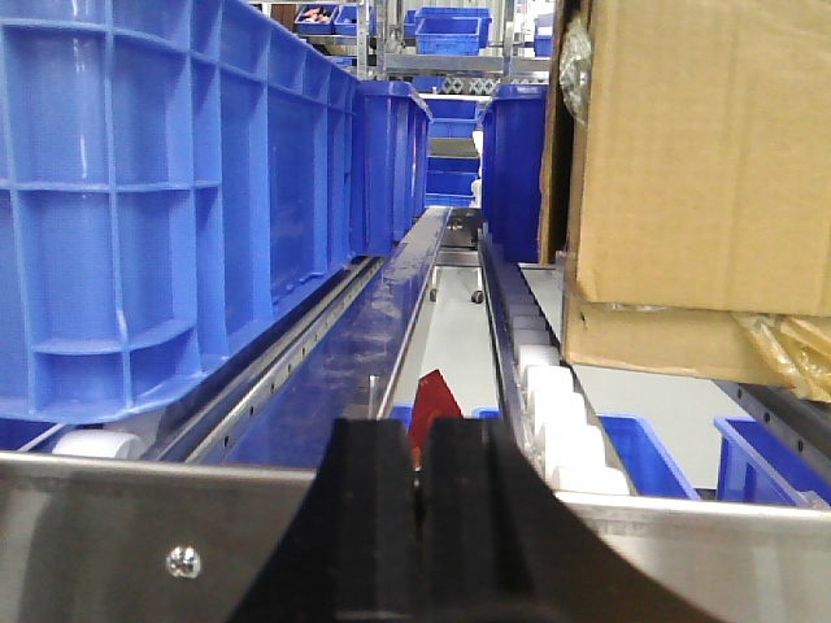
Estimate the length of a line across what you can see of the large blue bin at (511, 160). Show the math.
Real size ≈ 16.8 cm
Edge pixels: (506, 257), (516, 84)
Size in pixels = √((516 − 506)² + (257 − 84)²) = 173 px
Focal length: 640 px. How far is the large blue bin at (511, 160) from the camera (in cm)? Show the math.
Distance = focal length × real size / size in pixels = 640 × 16.8 / 173 = 62.2 cm
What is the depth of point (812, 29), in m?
0.271
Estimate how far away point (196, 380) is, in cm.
25.9
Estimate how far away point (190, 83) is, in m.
0.240
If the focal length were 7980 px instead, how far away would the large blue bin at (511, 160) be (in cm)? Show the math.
Distance = focal length × real size / size in pixels = 7980 × 16.8 / 173 = 774.9 cm
